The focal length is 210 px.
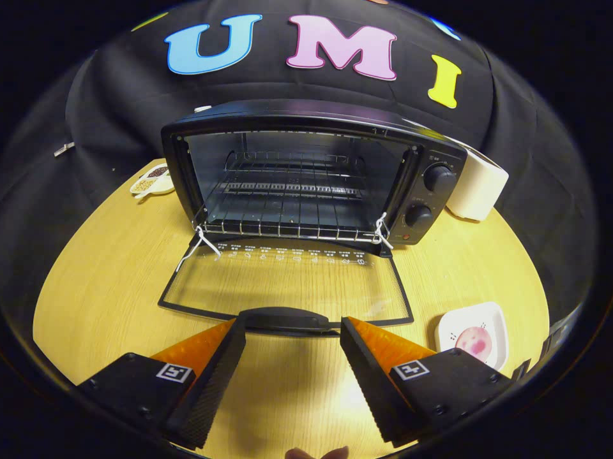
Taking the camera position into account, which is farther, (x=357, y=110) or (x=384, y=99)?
(x=384, y=99)

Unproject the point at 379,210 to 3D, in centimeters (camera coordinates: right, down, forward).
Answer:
(9.9, -3.0, 27.2)

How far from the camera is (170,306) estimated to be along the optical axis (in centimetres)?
20.6

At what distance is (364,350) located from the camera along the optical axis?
0.095 meters

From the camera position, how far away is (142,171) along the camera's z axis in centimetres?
49.5

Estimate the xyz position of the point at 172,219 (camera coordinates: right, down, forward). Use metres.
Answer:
(-0.247, -0.024, 0.330)

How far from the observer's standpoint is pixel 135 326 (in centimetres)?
17.5

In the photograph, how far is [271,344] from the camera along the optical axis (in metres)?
0.191

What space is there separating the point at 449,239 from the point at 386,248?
0.167m

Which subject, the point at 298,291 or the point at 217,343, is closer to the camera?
the point at 217,343

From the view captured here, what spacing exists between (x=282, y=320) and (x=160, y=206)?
36.1cm

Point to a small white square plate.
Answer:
(495, 317)

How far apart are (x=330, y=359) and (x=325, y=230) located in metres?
0.171

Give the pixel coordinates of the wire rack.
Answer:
[289,217]

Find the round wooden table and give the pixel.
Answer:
(98,268)

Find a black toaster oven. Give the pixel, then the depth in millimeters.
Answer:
(436,191), 207 millimeters

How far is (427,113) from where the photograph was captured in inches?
22.58

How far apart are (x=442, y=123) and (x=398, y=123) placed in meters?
0.713

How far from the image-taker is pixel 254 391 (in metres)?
0.145

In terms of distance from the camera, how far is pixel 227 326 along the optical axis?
0.123 m

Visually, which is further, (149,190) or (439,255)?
(149,190)
